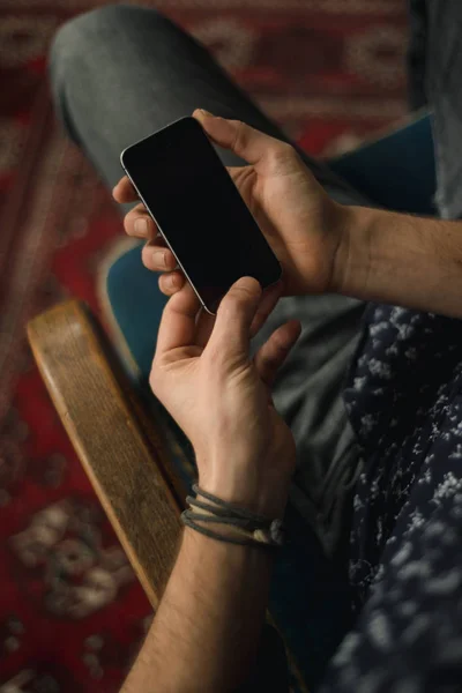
The smartphone — how wide is it in reality in cm? Digits only. Answer: 6.4
How long do you think the grey cord bracelet at pixel (232, 520) is in cm? Digits only. Answer: 6.7
What is the true length of the smartphone, not its size in pixels in cm? Digits only. Answer: 13.9
Checking: how far is the grey cord bracelet at pixel (232, 520) from my camera right now in cm? Digits only. Answer: 57.3
